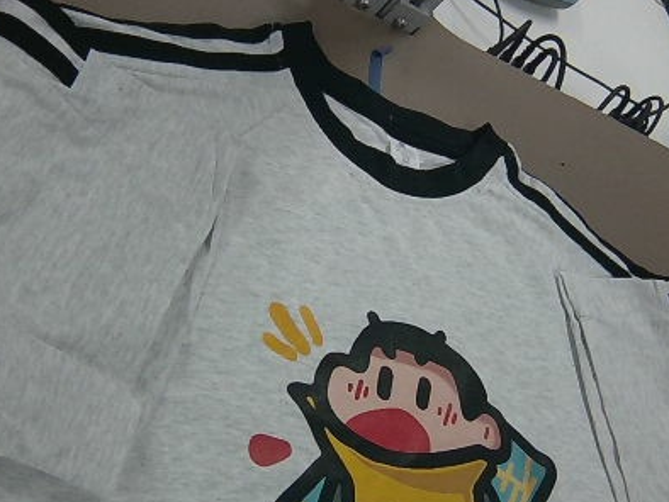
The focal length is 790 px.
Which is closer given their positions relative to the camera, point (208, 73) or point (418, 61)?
point (208, 73)

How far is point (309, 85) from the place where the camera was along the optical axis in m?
0.498

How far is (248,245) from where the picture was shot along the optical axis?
42.5 cm

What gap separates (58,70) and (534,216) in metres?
0.343

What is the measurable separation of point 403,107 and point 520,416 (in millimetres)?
220

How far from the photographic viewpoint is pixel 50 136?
0.383 metres

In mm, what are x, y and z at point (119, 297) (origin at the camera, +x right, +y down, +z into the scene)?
(-100, 22, 365)

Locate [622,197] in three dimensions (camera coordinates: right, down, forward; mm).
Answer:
(241, -45, 666)

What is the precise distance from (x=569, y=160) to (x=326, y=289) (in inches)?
11.56

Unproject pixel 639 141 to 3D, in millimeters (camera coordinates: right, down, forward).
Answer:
(276, -99, 722)

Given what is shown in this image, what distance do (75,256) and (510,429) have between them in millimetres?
276

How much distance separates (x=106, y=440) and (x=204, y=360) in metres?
0.066

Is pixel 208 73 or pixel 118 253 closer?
pixel 118 253

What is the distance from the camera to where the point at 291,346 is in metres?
0.413

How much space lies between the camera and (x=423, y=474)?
0.427 metres

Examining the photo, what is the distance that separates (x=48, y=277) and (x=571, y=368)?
349 millimetres

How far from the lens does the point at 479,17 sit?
0.843 metres

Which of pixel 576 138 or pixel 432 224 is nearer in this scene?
pixel 432 224

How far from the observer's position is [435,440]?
17.41 inches

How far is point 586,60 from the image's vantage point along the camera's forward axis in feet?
3.106

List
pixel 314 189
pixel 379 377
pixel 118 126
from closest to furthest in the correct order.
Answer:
pixel 118 126 → pixel 379 377 → pixel 314 189

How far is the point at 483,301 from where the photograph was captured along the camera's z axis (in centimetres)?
51.3

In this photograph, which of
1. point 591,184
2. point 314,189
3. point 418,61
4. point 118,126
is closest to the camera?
point 118,126
